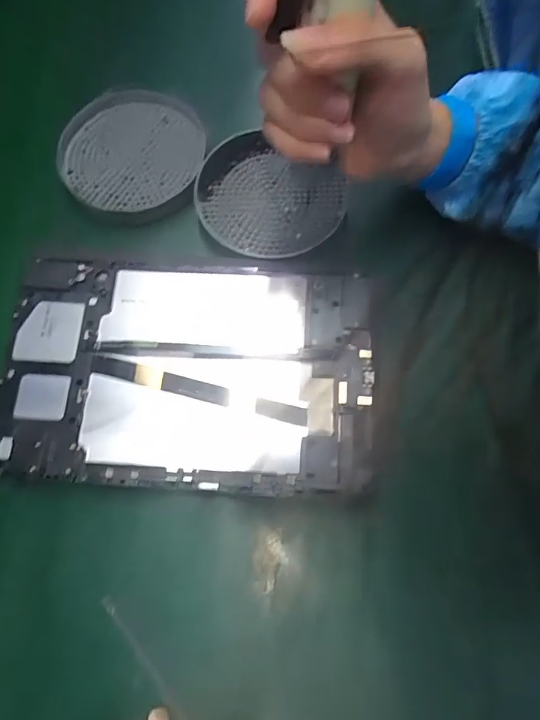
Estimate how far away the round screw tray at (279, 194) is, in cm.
35.9
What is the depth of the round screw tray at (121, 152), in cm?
38.7
